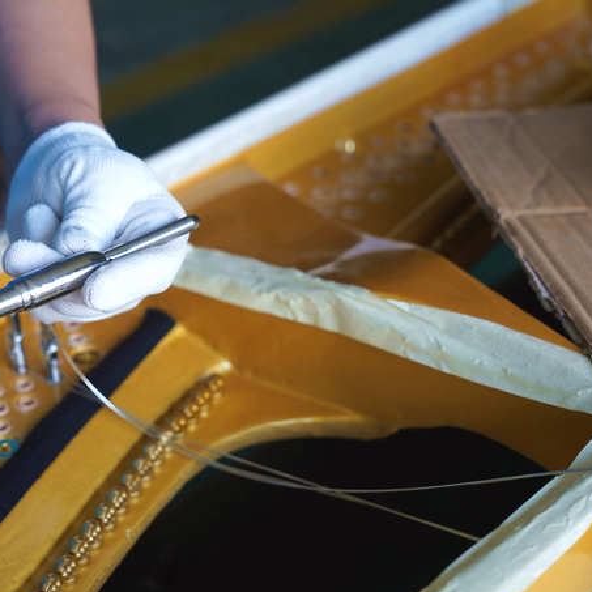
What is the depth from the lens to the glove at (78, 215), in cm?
78.0
